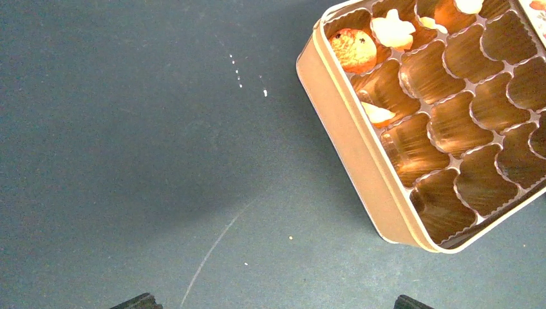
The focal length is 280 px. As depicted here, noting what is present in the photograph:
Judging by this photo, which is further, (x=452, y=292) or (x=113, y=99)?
(x=452, y=292)

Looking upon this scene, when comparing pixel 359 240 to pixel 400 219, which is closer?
pixel 400 219

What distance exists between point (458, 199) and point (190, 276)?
0.199 metres

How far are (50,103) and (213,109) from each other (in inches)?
4.44

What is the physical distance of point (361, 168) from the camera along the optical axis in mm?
209

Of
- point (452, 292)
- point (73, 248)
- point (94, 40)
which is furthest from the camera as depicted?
point (452, 292)

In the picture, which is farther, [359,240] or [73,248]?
[359,240]

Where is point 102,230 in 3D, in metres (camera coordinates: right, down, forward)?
(-0.118, 0.050, 0.189)

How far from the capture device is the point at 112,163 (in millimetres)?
197

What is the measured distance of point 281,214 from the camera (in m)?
0.214

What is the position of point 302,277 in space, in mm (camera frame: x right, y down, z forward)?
(21, 90, 209)

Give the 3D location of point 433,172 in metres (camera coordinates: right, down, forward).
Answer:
(0.113, 0.012, 0.199)

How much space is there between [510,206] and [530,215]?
97 mm

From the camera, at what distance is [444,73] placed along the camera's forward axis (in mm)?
216

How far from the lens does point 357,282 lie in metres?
0.216

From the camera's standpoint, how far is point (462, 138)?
0.734 feet

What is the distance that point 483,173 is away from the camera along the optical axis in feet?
0.724

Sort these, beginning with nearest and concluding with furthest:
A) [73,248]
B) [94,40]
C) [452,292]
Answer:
[73,248]
[94,40]
[452,292]

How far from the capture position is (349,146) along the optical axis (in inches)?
8.33

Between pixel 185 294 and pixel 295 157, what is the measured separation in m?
0.126

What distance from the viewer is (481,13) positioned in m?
0.235

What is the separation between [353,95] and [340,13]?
6.0 centimetres

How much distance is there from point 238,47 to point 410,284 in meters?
0.238
